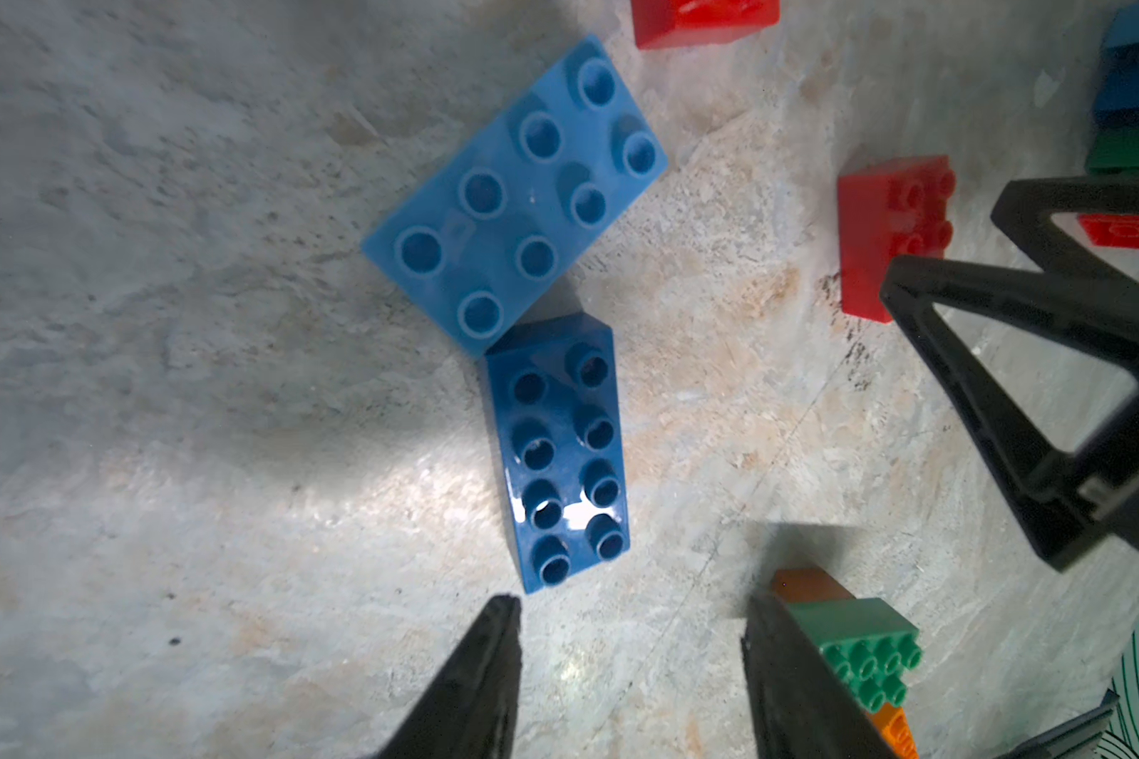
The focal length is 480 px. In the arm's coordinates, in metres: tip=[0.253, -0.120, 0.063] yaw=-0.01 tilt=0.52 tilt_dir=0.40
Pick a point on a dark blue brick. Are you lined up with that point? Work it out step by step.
Dark blue brick: at (559, 450)
Going straight down, the gripper lands at: (569, 513)
Gap right in the image ≈ -0.001 m
Gap up in the image ≈ 0.016 m
Image right, in the arm's axes = (cos(yaw), sin(yaw)) = (cos(-0.01), sin(-0.01)) = (1.000, -0.010)
Image up, in the arm's axes = (-sin(yaw), cos(yaw)) = (0.010, 1.000)
Move = gap right × image right + gap up × image up = -0.001 × (1.000, -0.010) + 0.016 × (0.010, 1.000) = (-0.001, 0.016) m
Goal = tip + move = (0.253, -0.120) + (-0.001, 0.016) = (0.252, -0.104) m
Distance to move = √((-0.001)² + 0.016²) = 0.016 m
Lined up (within 0.02 m)? 0.016 < 0.02, so yes
